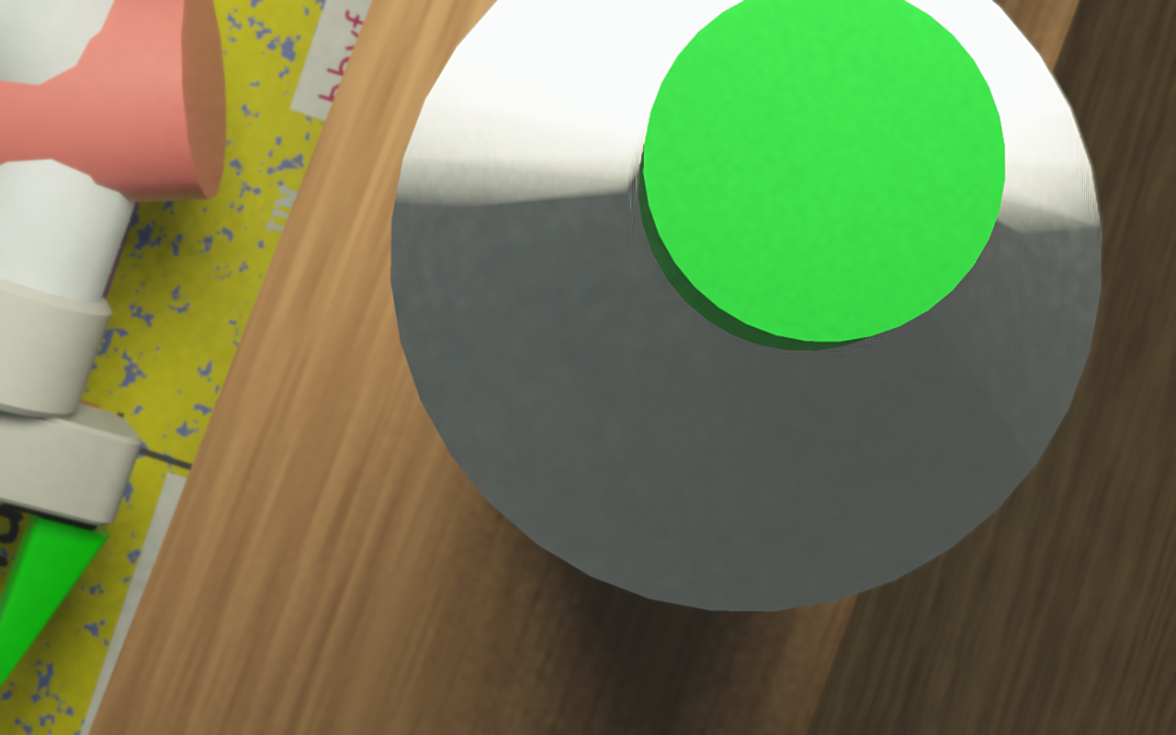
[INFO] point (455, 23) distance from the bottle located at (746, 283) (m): 0.327
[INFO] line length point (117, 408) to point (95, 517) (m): 0.150
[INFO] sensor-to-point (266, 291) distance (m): 0.470
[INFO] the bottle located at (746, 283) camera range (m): 0.158
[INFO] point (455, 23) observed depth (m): 0.473
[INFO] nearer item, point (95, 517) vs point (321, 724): point (321, 724)
